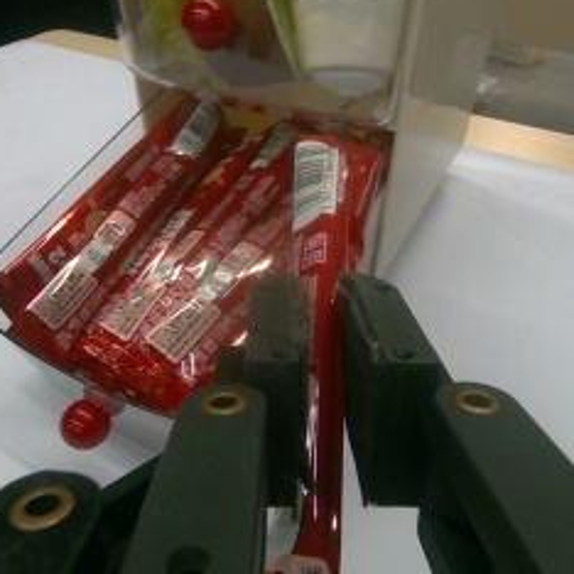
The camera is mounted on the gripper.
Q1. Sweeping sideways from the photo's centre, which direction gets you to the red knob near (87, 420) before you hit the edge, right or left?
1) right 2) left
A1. 2

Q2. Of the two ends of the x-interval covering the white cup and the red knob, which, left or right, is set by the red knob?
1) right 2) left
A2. 2

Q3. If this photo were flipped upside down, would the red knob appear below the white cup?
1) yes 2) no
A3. 2

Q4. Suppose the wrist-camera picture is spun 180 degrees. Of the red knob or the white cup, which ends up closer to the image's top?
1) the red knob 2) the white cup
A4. 1

